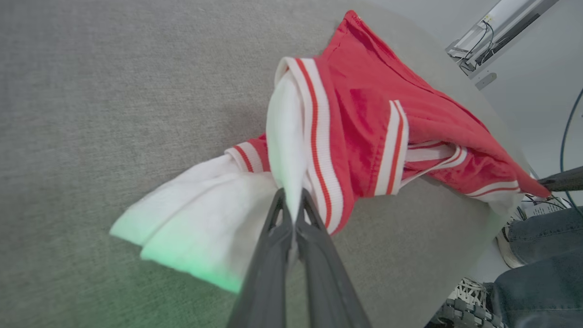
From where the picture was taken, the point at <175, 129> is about 6 inches away.
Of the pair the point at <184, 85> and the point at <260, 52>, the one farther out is the point at <260, 52>.
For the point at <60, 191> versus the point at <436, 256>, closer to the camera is the point at <60, 191>.
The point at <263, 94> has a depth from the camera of 7 inches.
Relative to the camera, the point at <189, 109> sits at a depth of 6 inches.
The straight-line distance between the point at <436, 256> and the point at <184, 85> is 10 inches.
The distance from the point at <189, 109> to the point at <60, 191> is 3 inches.
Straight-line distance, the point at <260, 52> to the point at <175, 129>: 4 inches.
